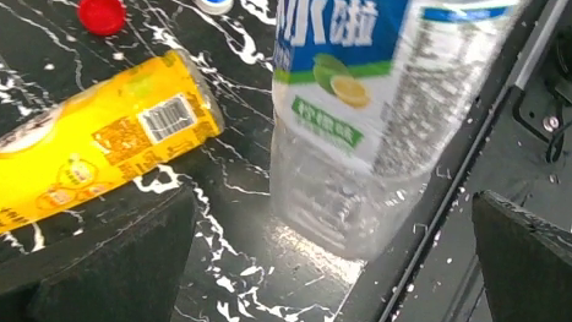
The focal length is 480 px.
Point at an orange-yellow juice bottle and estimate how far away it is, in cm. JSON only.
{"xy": [142, 118], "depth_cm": 30.3}
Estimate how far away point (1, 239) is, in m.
0.325
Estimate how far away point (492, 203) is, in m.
0.132
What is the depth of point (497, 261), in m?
0.126
